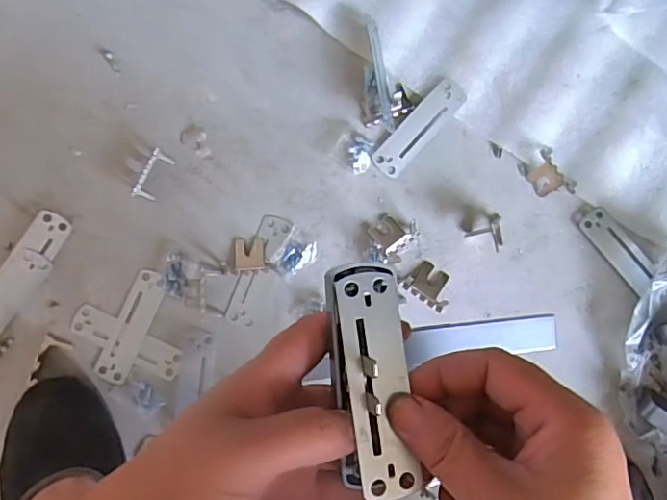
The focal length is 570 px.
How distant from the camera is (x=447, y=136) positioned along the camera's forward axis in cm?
48.0

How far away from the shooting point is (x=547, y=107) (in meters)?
0.47

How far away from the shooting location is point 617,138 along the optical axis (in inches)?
18.39

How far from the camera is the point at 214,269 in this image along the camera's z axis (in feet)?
1.57

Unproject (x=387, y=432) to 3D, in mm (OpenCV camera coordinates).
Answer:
(23, 78, 240)

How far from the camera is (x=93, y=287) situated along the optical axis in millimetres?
485

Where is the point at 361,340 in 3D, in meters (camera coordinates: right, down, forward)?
(0.012, 0.039, 0.245)

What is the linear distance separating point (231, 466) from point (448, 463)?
0.270 ft

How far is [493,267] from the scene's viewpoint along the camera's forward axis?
1.568ft

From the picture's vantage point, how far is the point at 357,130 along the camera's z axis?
48.1cm

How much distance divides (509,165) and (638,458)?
10.78 inches

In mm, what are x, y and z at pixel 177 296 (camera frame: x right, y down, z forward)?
(-129, 39, 481)

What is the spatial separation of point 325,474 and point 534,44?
38.7 cm

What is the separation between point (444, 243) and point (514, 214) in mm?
67

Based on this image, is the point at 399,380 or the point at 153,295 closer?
the point at 399,380

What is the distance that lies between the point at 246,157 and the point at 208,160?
0.03 meters

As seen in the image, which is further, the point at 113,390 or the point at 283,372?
the point at 113,390

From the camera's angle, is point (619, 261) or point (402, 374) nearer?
point (402, 374)

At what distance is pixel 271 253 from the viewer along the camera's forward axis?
0.48m

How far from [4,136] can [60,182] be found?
2.41 inches

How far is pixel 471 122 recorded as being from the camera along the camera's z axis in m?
0.48
